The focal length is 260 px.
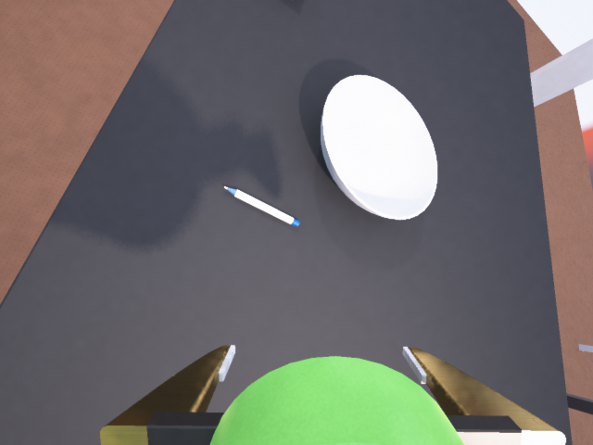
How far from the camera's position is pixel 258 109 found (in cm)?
30.4

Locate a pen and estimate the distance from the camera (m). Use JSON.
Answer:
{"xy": [263, 207], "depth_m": 0.274}

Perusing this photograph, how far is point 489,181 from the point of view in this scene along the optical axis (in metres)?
0.520

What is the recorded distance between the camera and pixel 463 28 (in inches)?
24.09

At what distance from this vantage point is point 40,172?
89.6 cm

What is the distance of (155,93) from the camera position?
9.99 inches

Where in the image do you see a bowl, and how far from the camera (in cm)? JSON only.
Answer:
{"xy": [378, 148], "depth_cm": 38.0}

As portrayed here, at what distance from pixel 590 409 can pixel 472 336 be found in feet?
6.356

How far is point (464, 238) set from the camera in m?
0.441

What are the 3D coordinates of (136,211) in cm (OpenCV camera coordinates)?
(-13.8, -0.9, 22.6)

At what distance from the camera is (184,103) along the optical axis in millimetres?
265

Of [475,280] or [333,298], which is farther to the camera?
[475,280]

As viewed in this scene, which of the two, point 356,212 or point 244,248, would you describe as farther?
point 356,212

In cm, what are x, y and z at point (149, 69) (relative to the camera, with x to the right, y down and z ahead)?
(-14.4, -15.0, 25.6)

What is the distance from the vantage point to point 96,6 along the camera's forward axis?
3.582 ft

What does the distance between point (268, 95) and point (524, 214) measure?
0.593m

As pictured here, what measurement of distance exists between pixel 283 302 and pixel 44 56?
1.352 m

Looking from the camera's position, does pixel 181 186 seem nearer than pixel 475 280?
Yes

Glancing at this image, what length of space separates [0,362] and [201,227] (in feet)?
0.512
